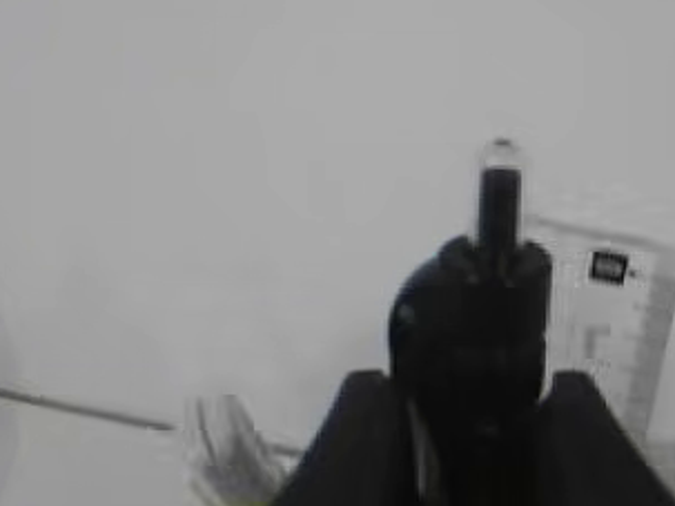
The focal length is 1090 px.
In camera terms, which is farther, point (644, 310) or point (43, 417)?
point (43, 417)

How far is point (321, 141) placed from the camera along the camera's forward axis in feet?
1.280

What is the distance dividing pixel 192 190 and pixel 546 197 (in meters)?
0.123

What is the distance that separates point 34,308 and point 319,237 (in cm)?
9.2

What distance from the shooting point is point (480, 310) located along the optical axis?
0.107 meters

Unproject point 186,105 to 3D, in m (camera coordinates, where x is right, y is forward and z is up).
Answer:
(-0.057, 0.421, 0.056)

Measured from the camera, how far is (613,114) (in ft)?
1.200

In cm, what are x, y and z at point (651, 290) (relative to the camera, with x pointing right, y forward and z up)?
(4.4, 14.9, -0.5)

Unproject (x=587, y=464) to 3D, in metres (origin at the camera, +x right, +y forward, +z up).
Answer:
(0.021, 0.094, -0.018)

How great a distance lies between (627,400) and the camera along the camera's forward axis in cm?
15.2

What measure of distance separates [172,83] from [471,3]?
121mm

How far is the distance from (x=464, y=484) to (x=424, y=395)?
10 millimetres

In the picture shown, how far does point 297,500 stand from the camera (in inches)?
3.60

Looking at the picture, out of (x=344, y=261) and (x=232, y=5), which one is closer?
(x=344, y=261)

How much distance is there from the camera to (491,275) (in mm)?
107

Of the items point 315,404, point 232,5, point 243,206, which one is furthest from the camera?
point 232,5

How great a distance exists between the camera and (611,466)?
3.66 inches

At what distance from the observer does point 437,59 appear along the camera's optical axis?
0.407 meters

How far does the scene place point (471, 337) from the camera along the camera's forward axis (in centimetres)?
10.8

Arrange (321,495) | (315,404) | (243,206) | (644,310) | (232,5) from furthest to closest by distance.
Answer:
1. (232,5)
2. (243,206)
3. (315,404)
4. (644,310)
5. (321,495)

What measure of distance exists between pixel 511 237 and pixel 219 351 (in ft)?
0.771

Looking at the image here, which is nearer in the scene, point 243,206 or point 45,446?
point 45,446

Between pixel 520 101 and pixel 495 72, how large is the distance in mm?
20
